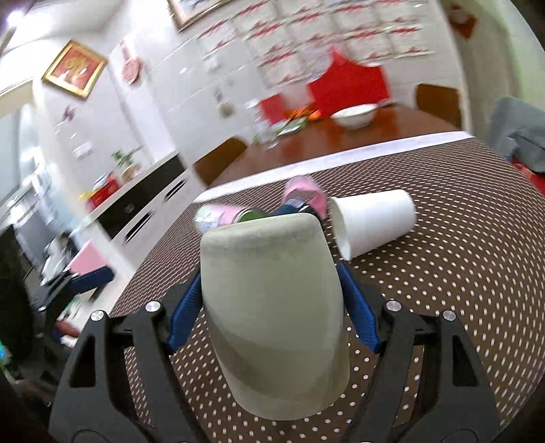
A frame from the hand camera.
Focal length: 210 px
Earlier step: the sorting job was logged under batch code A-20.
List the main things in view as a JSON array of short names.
["gripper with blue fingers", "pale grey-green cup", "white cup", "pink cups", "dotted tablecloth", "wooden table", "bowl", "wall sheets", "framed picture"]
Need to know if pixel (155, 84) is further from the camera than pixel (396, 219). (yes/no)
Yes
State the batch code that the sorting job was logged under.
The sorting job was logged under batch code A-20.
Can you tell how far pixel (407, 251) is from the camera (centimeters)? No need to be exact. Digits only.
20
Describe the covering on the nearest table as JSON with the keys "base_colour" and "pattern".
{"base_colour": "dark brown or black", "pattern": "small light dots"}
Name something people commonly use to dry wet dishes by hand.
A tea towel
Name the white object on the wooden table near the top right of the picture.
A bowl
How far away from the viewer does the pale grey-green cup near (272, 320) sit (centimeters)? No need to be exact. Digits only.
8
